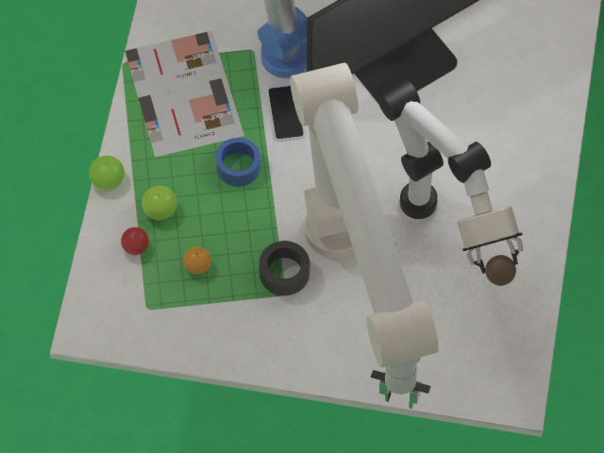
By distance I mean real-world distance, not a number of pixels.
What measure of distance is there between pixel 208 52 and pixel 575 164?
2.927 feet

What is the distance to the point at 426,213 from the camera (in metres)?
5.258

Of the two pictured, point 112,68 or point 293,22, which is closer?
point 293,22

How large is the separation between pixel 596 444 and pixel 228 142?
4.553ft

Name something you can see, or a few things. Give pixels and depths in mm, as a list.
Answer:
- monitor (383,41): 5324 mm
- phone (284,114): 5398 mm

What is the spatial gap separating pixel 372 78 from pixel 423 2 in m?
0.247

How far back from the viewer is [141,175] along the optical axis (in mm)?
5330

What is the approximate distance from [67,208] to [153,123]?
1.023m

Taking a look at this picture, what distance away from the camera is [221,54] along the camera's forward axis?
17.990 feet

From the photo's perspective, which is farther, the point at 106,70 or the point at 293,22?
the point at 106,70

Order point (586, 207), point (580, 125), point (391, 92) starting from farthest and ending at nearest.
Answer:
point (586, 207) > point (580, 125) > point (391, 92)

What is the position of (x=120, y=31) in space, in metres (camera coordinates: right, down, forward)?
(-0.512, -0.549, 6.625)

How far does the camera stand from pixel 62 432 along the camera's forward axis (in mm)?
6045

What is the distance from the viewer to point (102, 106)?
6509 millimetres

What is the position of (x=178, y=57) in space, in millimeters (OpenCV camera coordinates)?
(-287, -395, 5479)

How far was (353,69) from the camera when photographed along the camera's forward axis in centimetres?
534.3

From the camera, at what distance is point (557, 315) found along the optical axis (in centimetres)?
516.5

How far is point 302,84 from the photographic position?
490.4cm
